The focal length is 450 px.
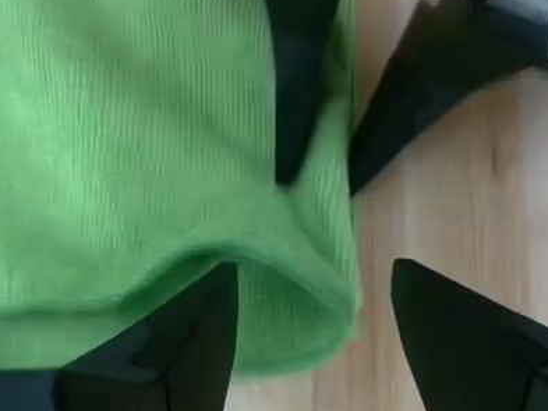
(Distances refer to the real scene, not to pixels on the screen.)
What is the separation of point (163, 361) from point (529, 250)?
14.8 cm

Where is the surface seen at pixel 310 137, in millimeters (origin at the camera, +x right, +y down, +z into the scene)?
(12, -23, 154)

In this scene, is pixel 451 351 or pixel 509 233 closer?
pixel 451 351

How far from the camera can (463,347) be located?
0.242 feet

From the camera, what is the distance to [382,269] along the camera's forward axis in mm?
164

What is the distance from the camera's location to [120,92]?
162 mm

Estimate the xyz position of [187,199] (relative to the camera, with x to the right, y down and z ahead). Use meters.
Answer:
(-0.031, -0.002, 0.163)

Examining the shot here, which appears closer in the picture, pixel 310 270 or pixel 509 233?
pixel 310 270

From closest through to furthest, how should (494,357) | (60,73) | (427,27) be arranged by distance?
(494,357)
(427,27)
(60,73)

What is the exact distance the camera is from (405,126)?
0.139 meters

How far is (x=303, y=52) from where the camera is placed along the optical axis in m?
0.130

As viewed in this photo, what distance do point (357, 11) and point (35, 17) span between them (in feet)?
0.399

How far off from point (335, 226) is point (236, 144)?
0.162ft

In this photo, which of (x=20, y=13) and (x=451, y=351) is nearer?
(x=451, y=351)

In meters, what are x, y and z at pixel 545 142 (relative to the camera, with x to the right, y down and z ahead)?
(0.102, -0.023, 0.168)

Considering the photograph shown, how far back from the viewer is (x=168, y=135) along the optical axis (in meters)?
0.164

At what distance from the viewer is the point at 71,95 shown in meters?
0.159

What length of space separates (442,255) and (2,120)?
169mm

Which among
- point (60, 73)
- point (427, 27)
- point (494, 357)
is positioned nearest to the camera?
point (494, 357)

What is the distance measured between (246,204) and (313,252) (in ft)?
0.104

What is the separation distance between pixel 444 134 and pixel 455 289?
0.098 metres

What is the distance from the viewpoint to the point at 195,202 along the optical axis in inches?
6.43

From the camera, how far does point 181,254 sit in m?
0.153
